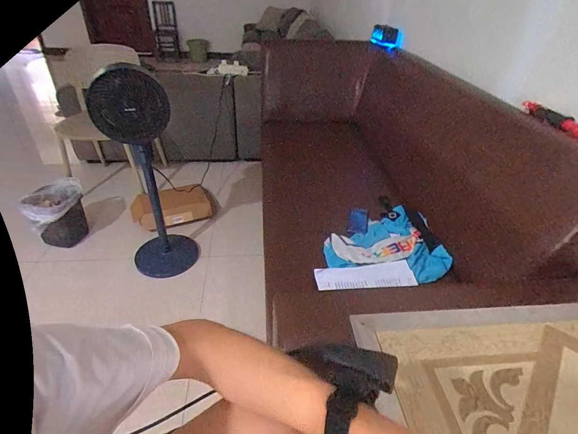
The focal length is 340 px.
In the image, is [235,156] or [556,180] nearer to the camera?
[556,180]

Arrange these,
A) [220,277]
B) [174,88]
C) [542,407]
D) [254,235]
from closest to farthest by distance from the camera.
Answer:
[542,407] < [220,277] < [254,235] < [174,88]

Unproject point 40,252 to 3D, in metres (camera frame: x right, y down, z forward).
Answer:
(-1.157, 0.167, 1.566)

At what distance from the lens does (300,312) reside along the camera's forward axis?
775mm

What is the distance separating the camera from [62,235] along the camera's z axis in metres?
1.54

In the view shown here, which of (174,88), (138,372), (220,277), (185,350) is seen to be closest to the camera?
(138,372)

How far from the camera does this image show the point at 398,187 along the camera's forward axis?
122.4 centimetres

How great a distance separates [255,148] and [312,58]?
2.513 ft

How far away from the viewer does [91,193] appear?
2.02 m

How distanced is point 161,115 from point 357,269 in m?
0.82

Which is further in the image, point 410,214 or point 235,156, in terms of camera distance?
point 235,156

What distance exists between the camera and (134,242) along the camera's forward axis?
159.8 cm

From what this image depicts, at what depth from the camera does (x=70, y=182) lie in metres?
1.60

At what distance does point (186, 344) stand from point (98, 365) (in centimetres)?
9.8

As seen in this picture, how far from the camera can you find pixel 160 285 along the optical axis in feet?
4.83

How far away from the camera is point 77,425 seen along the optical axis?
28.0 cm

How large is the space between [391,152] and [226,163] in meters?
1.24

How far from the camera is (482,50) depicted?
137.2 centimetres

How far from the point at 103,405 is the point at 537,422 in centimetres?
53.6

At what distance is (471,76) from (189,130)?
1526 millimetres

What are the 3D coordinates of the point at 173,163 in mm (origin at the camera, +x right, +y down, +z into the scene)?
(-775, -356, 2245)

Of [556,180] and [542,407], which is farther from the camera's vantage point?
[556,180]

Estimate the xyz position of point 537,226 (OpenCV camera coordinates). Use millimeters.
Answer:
(732, 27, 987)
